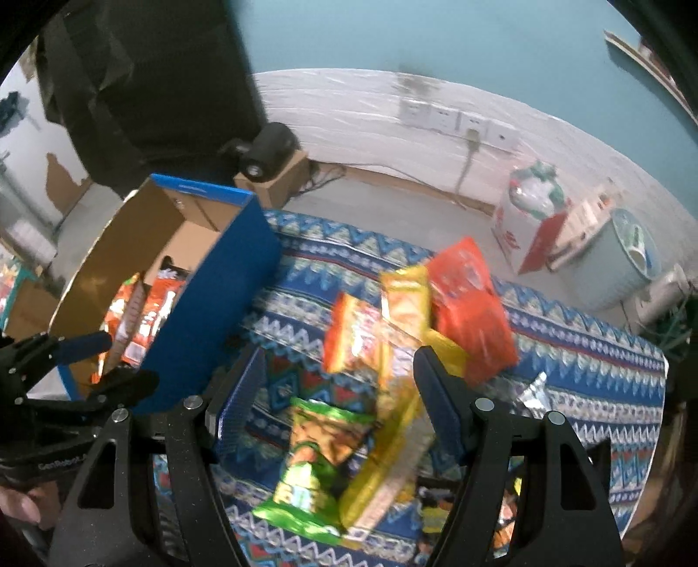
Depth of the red-orange bag at column 471, row 318 from the viewer in millimeters? 241 mm.
Tell me the distance between the camera and the point at column 281, row 351. In millimeters, please. 273 mm.
What's the camera depth reading for the point at column 262, row 226 in millimeters? 286 mm.
